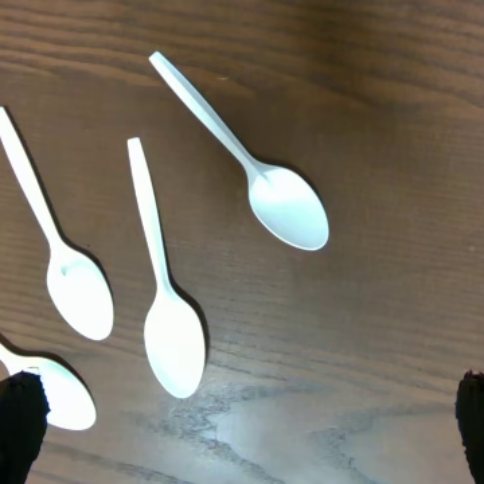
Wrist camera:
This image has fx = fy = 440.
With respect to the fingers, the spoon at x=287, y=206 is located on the right.
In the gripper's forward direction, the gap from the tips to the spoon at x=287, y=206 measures 18.5 centimeters.
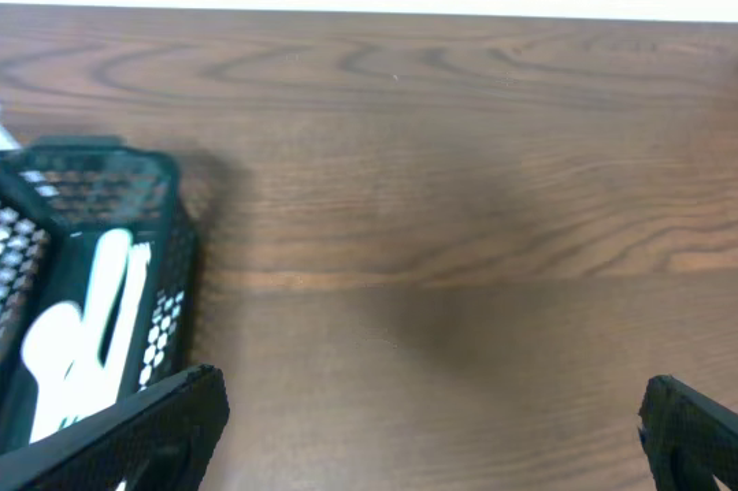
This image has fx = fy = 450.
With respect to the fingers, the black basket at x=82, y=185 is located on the left.
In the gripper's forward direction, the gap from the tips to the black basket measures 22.0 centimeters.
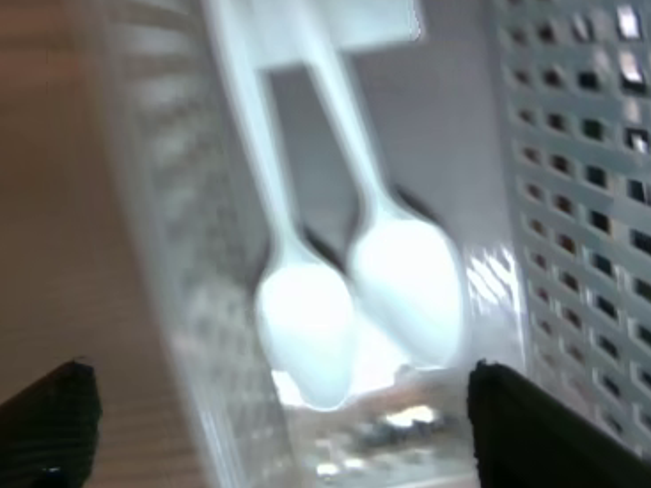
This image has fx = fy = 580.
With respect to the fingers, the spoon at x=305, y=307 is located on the right.
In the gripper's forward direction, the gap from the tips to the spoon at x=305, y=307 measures 11.6 centimeters.
